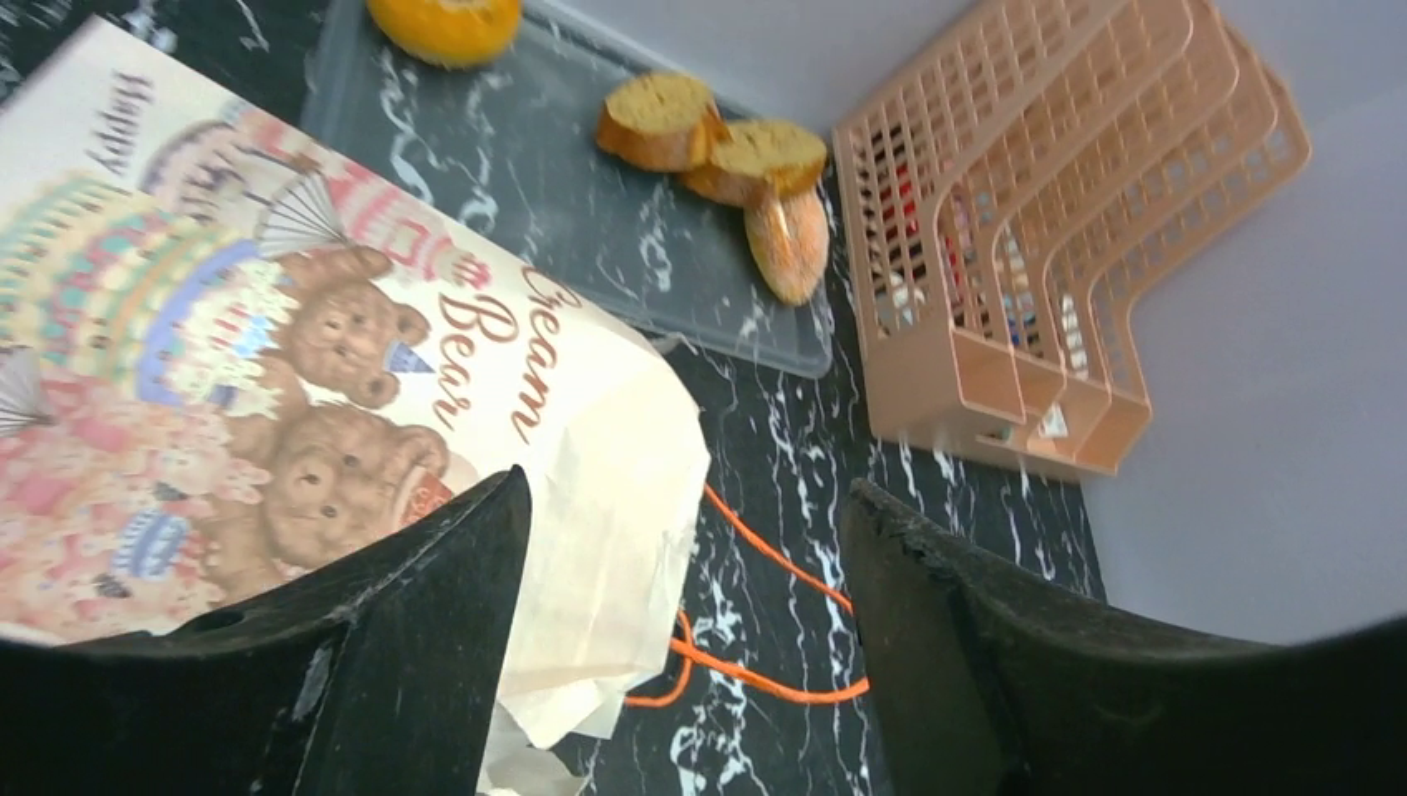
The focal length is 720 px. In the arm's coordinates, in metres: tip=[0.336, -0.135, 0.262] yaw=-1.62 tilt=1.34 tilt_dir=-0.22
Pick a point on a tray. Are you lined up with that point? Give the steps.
Tray: at (548, 199)
Spot straight below the gripper: (377, 617)
Offset right in the picture ≈ 0.060 m
Offset up in the picture ≈ 0.270 m
Picture right, in the arm's axes = (cos(yaw), sin(yaw)) = (cos(-1.62), sin(-1.62)) = (-0.049, -0.999)
Picture up, in the arm's axes = (-sin(yaw), cos(yaw)) = (0.999, -0.049)
Move = offset right * picture right + offset up * picture up = 0.060 * (-0.049, -0.999) + 0.270 * (0.999, -0.049) = (0.267, -0.073) m
New position = tip + move = (0.336, -0.135) + (0.267, -0.073) = (0.603, -0.208) m
Distance to move = sqrt(0.267^2 + (-0.073)^2) = 0.277 m
Lined up (within 0.02 m)? 0.277 >= 0.02, so no
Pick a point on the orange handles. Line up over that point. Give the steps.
Orange handles: at (752, 675)
Spot straight below the gripper: (377, 617)
Offset right in the picture ≈ 0.227 m
Offset up in the picture ≈ -0.018 m
Picture right, in the arm's axes = (cos(yaw), sin(yaw)) = (cos(-1.62), sin(-1.62)) = (-0.049, -0.999)
Picture up, in the arm's axes = (-sin(yaw), cos(yaw)) = (0.999, -0.049)
Move = offset right * picture right + offset up * picture up = 0.227 * (-0.049, -0.999) + (-0.018) * (0.999, -0.049) = (-0.029, -0.226) m
New position = tip + move = (0.336, -0.135) + (-0.029, -0.226) = (0.307, -0.361) m
Distance to move = sqrt((-0.029)^2 + (-0.226)^2) = 0.228 m
Already lined up (within 0.02 m)? 0.228 >= 0.02, so no
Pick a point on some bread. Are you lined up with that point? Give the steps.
Bread: at (720, 156)
Spot straight below the gripper: (377, 617)
Offset right in the picture ≈ 0.170 m
Offset up in the picture ≈ 0.335 m
Picture right, in the arm's axes = (cos(yaw), sin(yaw)) = (cos(-1.62), sin(-1.62)) = (-0.049, -0.999)
Picture up, in the arm's axes = (-sin(yaw), cos(yaw)) = (0.999, -0.049)
Move = offset right * picture right + offset up * picture up = 0.170 * (-0.049, -0.999) + 0.335 * (0.999, -0.049) = (0.326, -0.186) m
New position = tip + move = (0.336, -0.135) + (0.326, -0.186) = (0.662, -0.321) m
Distance to move = sqrt(0.326^2 + (-0.186)^2) = 0.375 m
Lined up (within 0.02 m)? 0.375 >= 0.02, so no
